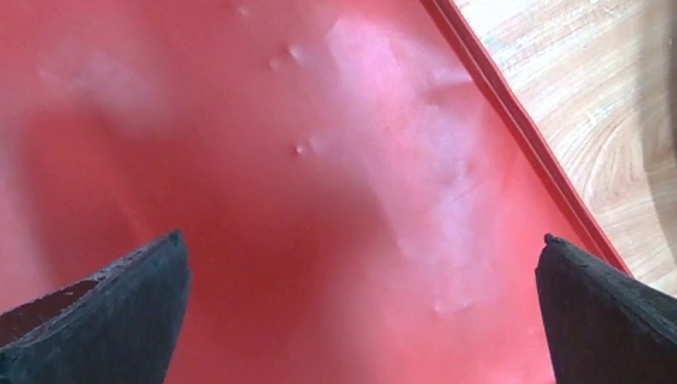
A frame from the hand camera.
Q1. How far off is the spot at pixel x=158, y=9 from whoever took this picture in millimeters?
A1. 177 mm, roughly.

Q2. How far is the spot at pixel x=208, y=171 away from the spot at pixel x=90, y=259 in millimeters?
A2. About 42 mm apart.

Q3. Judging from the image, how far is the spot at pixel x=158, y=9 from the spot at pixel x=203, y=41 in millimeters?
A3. Around 15 mm, point to point.

